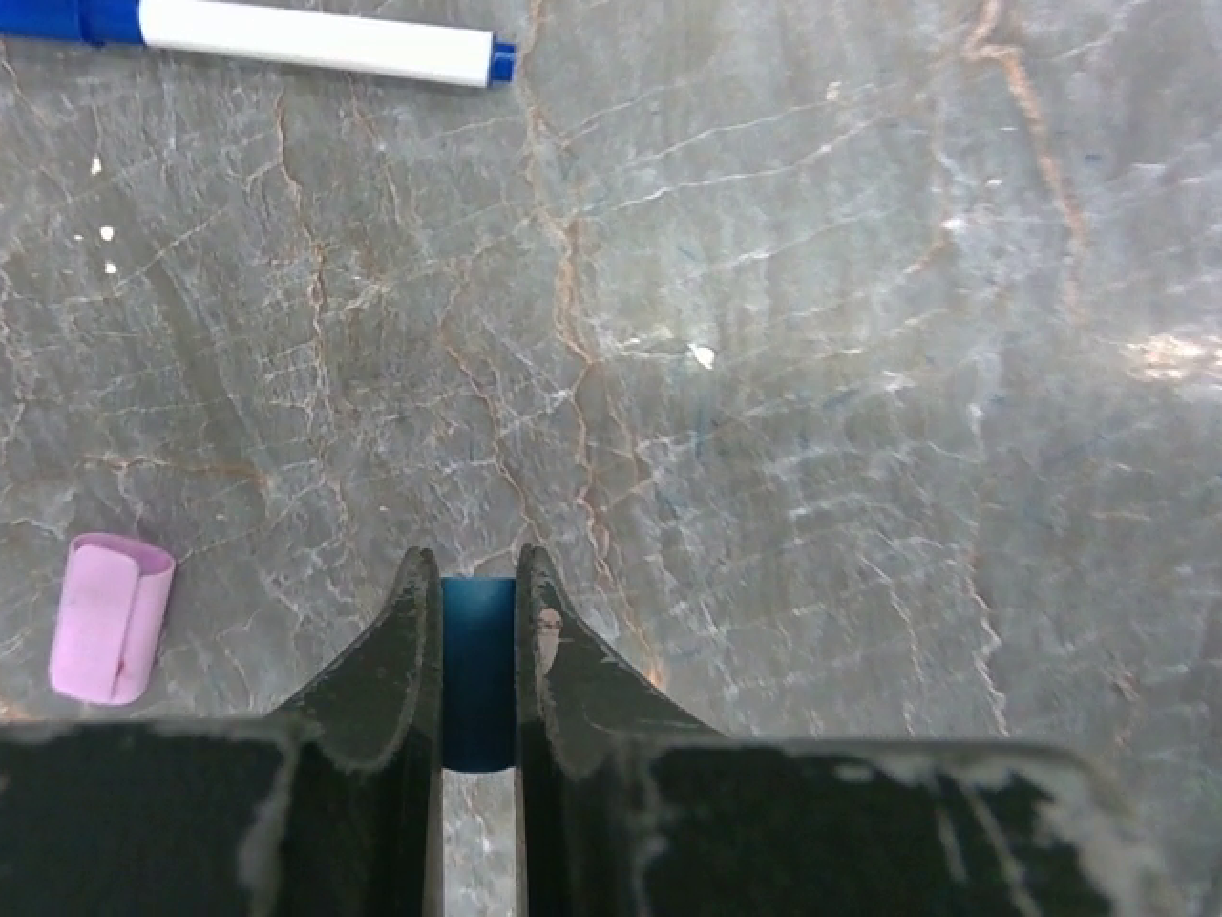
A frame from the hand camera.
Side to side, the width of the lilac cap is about 0.022m.
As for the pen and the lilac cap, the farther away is the lilac cap.
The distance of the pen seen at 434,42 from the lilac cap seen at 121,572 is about 0.130m.
